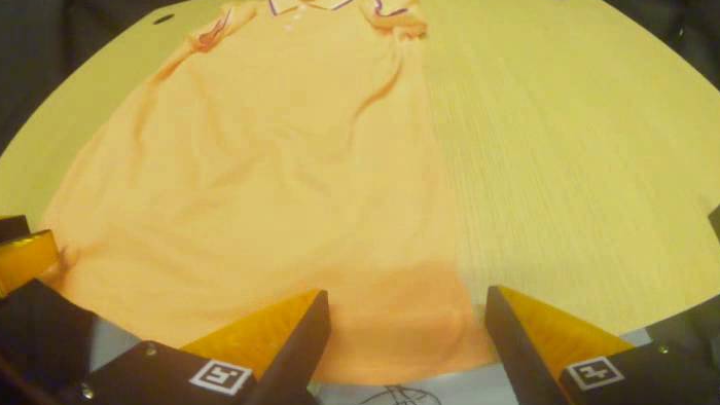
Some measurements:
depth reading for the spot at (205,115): 11 in.
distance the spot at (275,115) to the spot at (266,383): 10 in.
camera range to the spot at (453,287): 7 in.
